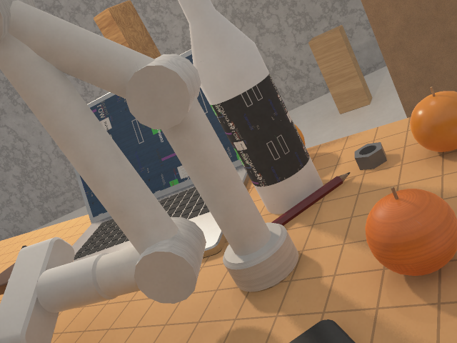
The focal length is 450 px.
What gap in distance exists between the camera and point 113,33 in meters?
1.745

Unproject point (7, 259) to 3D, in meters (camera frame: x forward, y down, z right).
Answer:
(0.970, 0.187, -0.473)

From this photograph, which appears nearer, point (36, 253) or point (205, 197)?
point (205, 197)

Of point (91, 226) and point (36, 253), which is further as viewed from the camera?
point (91, 226)

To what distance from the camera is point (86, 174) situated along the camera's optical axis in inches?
14.60

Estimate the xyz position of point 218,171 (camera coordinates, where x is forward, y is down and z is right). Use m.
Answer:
(0.390, 0.000, -0.009)

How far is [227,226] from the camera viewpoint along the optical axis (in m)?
0.410

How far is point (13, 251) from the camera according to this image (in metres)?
1.005

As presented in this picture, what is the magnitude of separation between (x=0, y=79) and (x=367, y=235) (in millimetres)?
4192

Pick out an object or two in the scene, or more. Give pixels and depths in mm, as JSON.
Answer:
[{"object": "nut", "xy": [370, 156], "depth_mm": 515}]

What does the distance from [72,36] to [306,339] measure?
11.52 inches

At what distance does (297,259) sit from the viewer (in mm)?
427

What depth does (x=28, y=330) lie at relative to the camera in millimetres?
418

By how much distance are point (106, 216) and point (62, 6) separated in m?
3.272

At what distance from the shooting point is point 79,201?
4.296m

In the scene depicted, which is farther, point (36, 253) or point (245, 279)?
point (36, 253)

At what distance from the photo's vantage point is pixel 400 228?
313 mm

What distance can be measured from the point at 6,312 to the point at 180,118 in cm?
26.6
